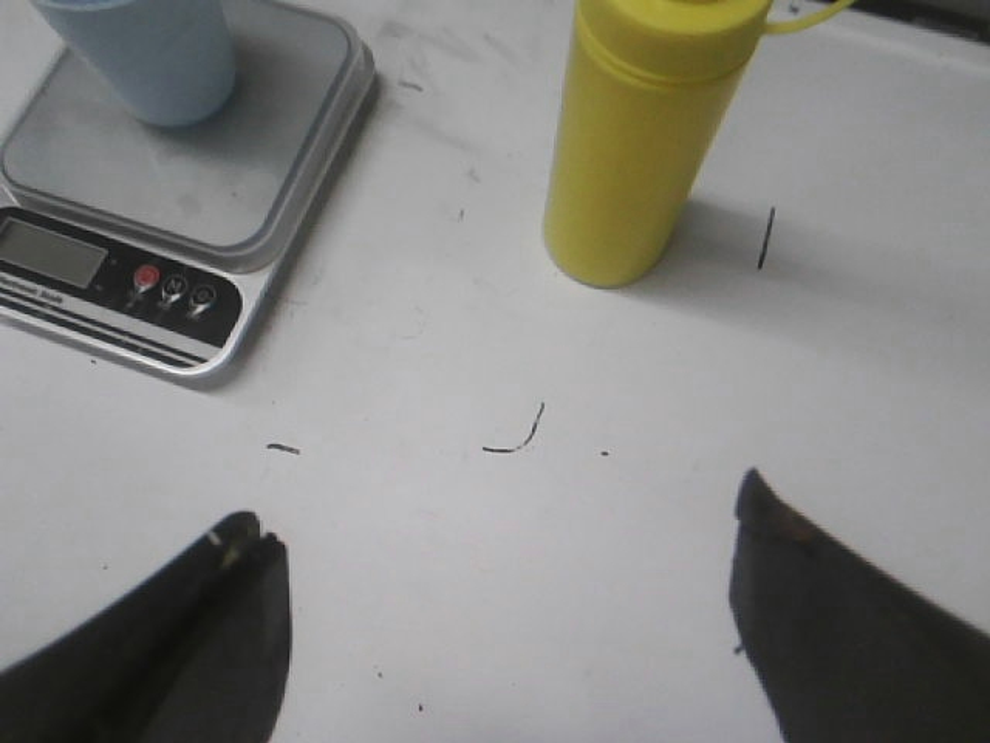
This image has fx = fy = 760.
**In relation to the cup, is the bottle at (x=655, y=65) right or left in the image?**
right

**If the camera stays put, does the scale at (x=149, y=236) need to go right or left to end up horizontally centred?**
right

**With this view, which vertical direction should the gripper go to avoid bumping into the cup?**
down

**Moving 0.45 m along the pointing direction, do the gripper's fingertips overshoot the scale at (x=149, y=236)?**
yes

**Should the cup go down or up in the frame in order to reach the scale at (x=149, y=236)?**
down

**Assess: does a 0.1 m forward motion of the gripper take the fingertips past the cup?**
no

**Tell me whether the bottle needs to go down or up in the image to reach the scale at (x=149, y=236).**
down

